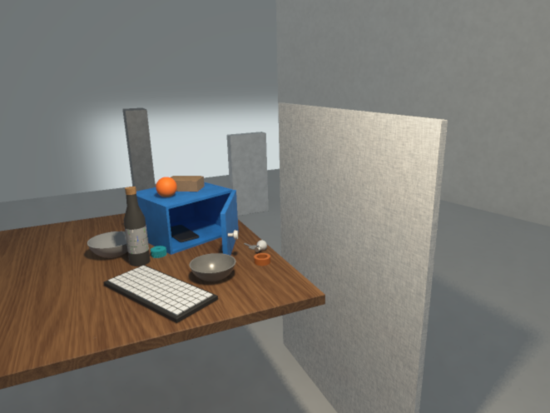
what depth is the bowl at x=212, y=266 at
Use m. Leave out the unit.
1.19
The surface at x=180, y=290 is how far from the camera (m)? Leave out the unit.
1.05
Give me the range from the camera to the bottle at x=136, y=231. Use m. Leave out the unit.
1.20
